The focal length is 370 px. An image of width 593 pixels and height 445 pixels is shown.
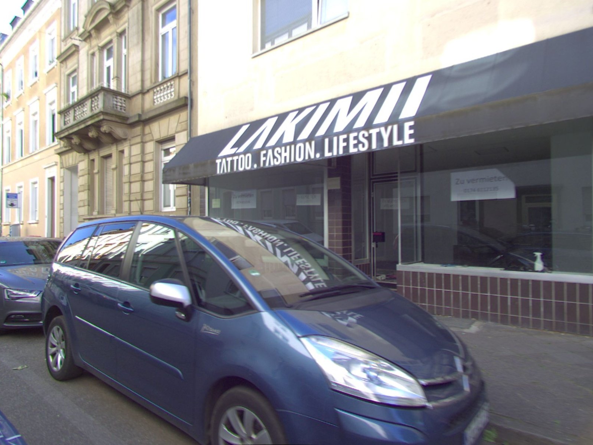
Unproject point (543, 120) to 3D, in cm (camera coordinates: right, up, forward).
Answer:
(256, 103, 399)

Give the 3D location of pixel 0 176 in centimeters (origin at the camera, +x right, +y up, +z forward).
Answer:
(-1834, 276, 2192)

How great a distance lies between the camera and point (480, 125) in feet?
14.3

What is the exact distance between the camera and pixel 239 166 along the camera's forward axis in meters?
6.77

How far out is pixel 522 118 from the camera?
13.5ft

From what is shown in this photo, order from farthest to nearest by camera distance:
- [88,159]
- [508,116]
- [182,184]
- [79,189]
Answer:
[79,189] → [88,159] → [182,184] → [508,116]

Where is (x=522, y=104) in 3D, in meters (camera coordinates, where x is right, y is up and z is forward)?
(2.45, 1.25, 4.15)

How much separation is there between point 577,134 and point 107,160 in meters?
13.3

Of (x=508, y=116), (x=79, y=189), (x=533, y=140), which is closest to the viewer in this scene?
(x=508, y=116)

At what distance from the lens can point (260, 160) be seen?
6399 mm

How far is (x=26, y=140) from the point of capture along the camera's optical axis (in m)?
18.6

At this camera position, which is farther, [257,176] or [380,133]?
[257,176]

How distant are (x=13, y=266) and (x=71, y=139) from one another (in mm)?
8922

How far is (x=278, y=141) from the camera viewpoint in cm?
626

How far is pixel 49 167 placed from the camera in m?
16.4

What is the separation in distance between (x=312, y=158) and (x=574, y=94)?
10.4ft

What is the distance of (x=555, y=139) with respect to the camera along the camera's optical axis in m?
7.65

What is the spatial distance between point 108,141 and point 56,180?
5.97 meters

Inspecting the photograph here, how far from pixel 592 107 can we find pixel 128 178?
1116 centimetres

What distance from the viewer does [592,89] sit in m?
3.78

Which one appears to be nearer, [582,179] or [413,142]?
[413,142]

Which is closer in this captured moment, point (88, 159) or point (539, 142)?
point (539, 142)

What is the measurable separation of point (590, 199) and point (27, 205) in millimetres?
22351
